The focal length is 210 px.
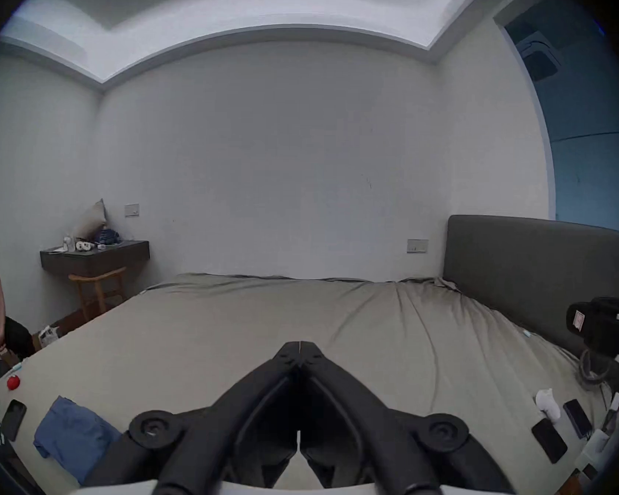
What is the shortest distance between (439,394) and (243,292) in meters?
1.002

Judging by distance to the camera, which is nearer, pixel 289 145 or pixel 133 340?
pixel 133 340

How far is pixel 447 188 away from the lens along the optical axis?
1.318m

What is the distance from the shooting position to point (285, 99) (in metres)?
1.208

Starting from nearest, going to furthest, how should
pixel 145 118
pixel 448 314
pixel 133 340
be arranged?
pixel 133 340, pixel 448 314, pixel 145 118

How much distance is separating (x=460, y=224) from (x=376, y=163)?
707 millimetres

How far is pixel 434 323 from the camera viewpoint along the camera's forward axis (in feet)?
2.527

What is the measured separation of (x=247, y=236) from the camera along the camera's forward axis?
1.346 m

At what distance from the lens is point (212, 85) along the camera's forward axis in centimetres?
115.5

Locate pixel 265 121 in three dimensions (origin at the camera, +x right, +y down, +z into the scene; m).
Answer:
(-0.286, -0.847, 1.232)

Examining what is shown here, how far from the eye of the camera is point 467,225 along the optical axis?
1.114 meters

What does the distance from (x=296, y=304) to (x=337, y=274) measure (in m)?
0.499

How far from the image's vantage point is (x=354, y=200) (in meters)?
1.333

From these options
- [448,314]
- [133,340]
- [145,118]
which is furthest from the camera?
[145,118]

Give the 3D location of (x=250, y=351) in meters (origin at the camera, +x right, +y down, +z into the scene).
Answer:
(-0.183, 0.325, 0.587)

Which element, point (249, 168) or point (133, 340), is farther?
point (249, 168)

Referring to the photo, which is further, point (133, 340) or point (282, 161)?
point (282, 161)

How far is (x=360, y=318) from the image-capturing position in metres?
0.849

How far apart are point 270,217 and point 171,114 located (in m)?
1.167

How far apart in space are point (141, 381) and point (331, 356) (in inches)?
22.03

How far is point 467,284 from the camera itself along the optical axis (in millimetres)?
1094

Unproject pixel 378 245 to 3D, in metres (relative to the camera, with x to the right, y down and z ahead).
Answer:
(0.466, -0.018, 1.380)

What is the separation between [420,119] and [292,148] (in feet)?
3.249
